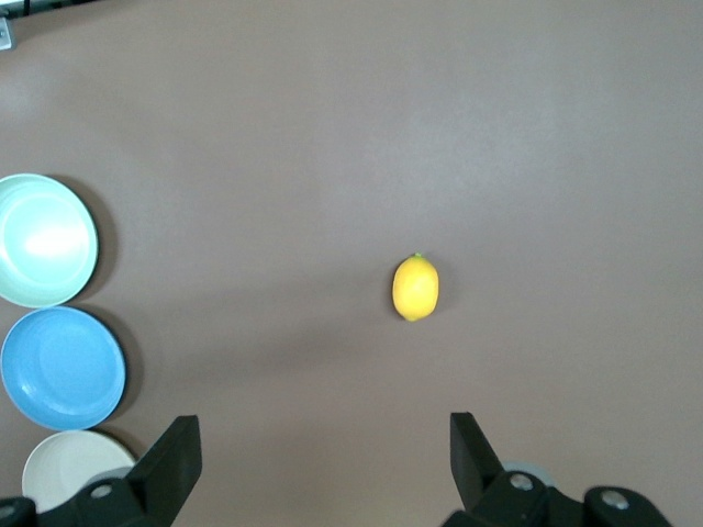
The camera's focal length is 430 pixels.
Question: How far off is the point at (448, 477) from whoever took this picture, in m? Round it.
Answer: 0.64 m

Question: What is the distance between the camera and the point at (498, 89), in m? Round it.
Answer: 0.58 m

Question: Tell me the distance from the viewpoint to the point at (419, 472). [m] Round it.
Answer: 0.65 m

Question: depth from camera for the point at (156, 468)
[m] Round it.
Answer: 0.12 m

